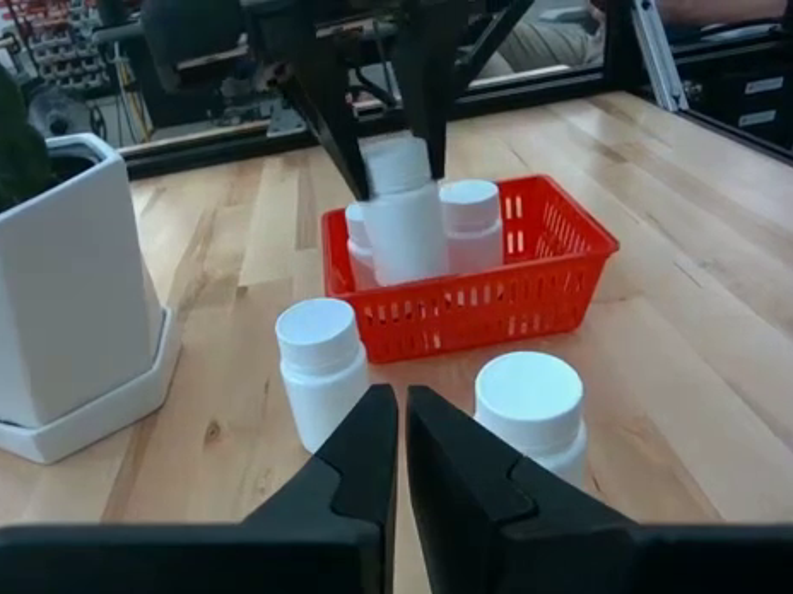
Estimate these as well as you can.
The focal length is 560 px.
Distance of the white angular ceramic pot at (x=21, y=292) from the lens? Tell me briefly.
Somewhere near 10.3in.

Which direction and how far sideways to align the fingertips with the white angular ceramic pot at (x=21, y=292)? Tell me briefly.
Around 6.6in left.

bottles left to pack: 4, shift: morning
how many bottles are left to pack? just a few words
4 bottles

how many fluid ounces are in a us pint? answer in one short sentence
there are 16 fluid ounces in a us pint.

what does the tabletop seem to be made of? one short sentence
it looks like it's made of light-coloured wood.

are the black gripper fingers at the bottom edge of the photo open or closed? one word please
closed

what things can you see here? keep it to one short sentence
there are white lidded bottles, a red basket, a white planter, a wooden tabletop and black gripper parts.

